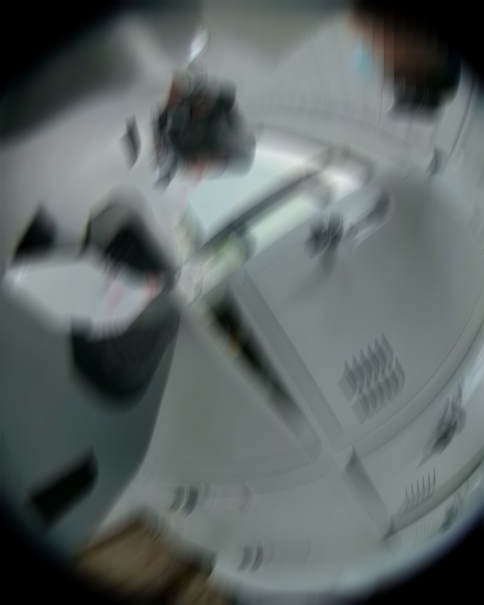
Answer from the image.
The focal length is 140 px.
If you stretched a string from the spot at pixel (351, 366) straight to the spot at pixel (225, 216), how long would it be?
156.7 cm
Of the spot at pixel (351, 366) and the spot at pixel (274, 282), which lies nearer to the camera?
The spot at pixel (351, 366)
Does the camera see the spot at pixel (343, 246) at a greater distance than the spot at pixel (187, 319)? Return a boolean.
True
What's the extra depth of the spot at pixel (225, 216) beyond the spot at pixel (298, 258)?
115.3 cm
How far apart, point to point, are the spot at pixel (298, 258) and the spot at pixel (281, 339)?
11.2 cm
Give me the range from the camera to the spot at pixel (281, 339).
17.4 cm
